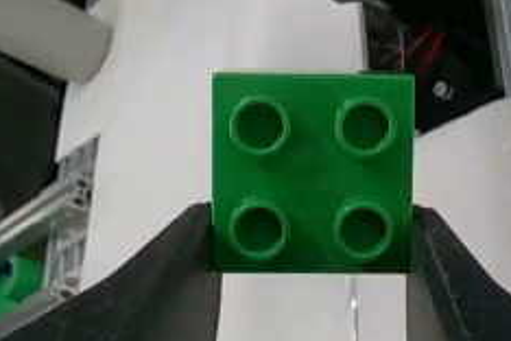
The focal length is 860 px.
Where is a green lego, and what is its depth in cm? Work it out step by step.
Location: (311, 173)
Edges: (212, 172), (411, 172)
Apparent span = 411 - 212 = 199 px
True span ≈ 3.0 cm
Distance = focal length × true span / apparent span = 860 × 3.0 / 199 = 13.0 cm
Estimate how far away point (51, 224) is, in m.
0.881
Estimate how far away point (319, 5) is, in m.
0.706
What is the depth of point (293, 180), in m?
0.131
